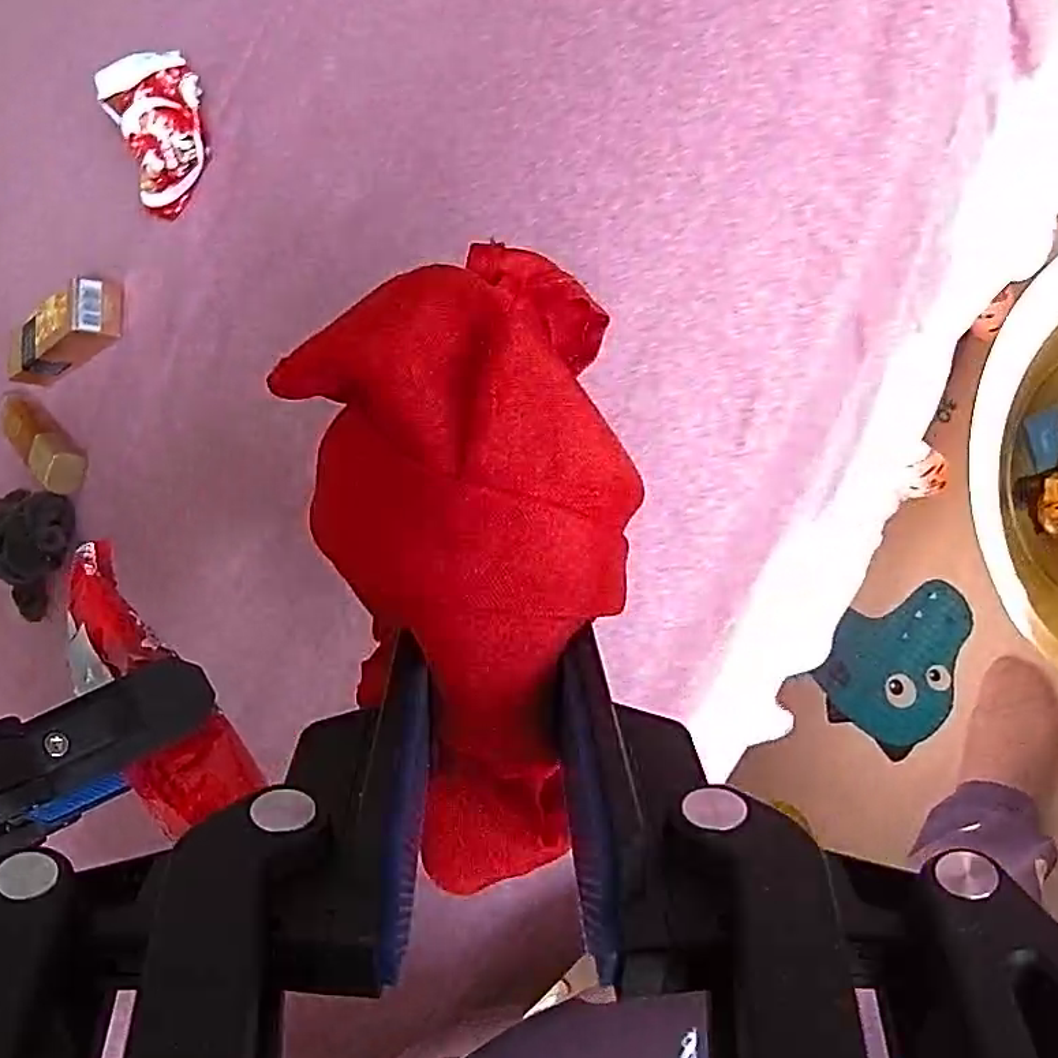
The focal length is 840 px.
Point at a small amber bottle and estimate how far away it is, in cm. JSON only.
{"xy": [43, 440], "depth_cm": 50.7}
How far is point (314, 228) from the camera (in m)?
0.370
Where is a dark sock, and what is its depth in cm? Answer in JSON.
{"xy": [27, 544], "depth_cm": 48.6}
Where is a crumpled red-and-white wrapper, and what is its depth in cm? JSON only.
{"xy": [157, 133], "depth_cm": 41.8}
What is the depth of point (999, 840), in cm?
53.5
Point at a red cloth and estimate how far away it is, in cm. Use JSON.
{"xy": [475, 481], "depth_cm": 10.7}
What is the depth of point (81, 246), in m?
0.532
